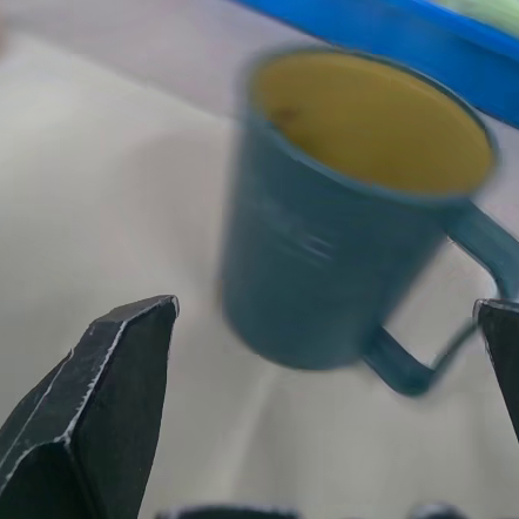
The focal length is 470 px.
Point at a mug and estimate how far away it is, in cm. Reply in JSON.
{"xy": [309, 179], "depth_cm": 11.1}
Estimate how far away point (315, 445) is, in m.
0.153
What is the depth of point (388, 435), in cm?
16.1
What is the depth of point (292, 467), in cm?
14.7
